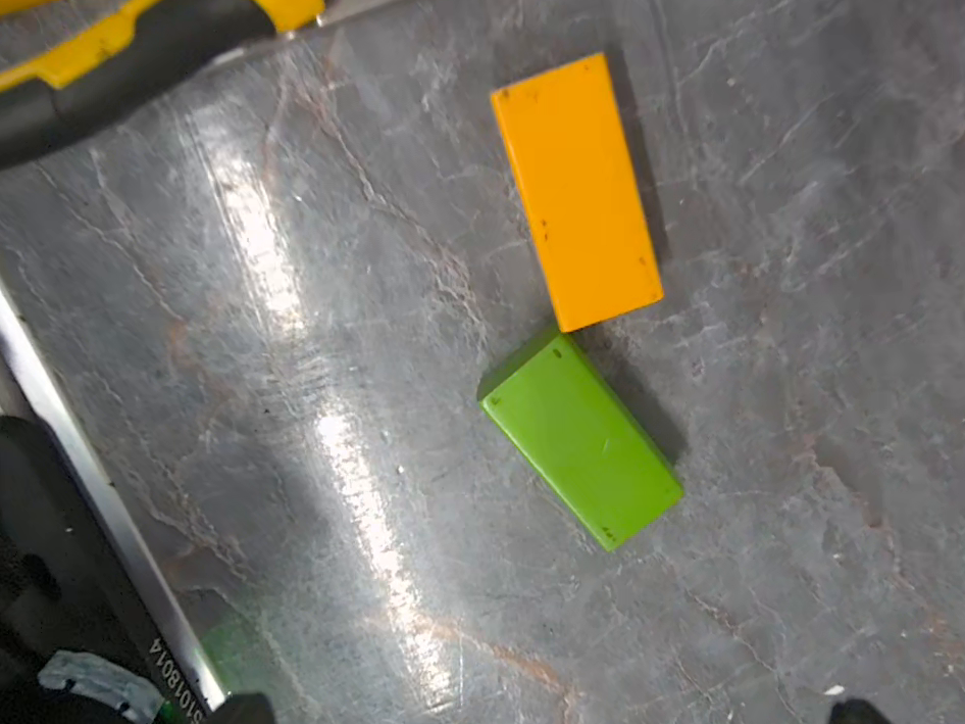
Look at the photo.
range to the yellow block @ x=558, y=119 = 16.7 centimeters
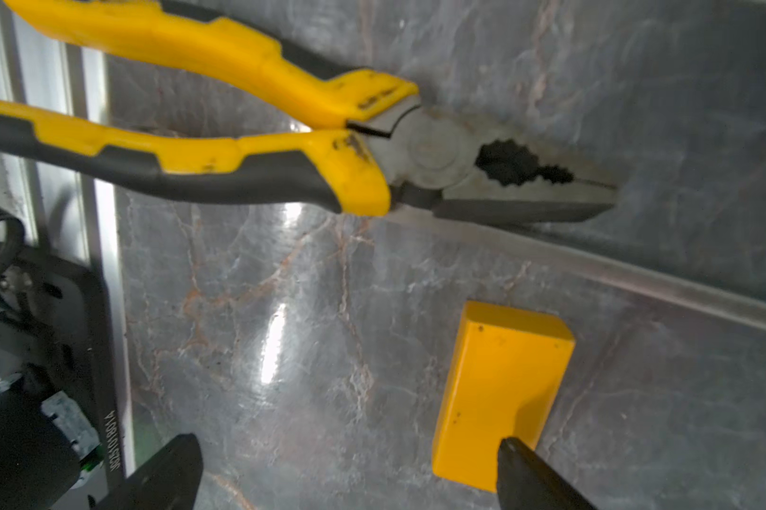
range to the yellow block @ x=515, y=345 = 9.2 centimeters
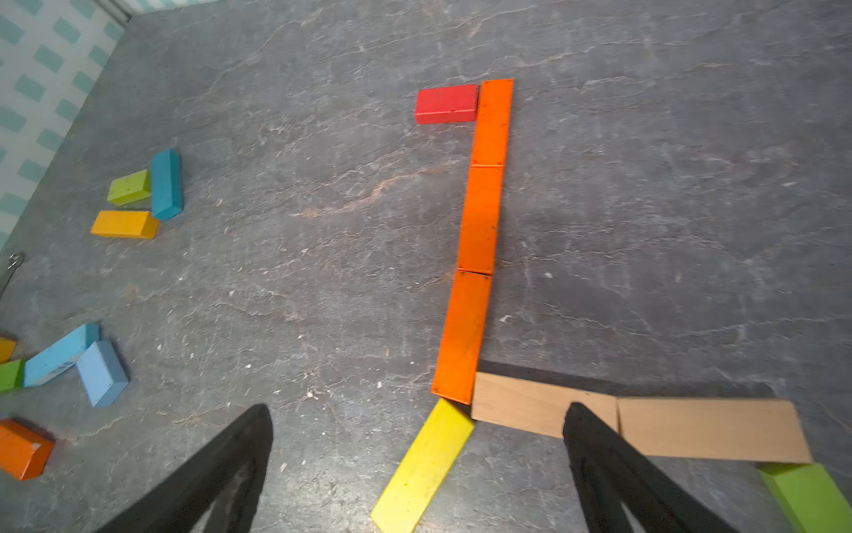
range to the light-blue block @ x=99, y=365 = 30.9 centimeters
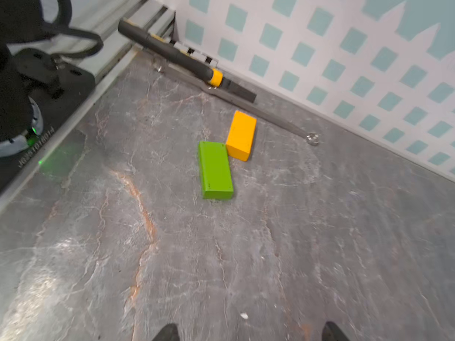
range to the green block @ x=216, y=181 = 25.2 centimeters
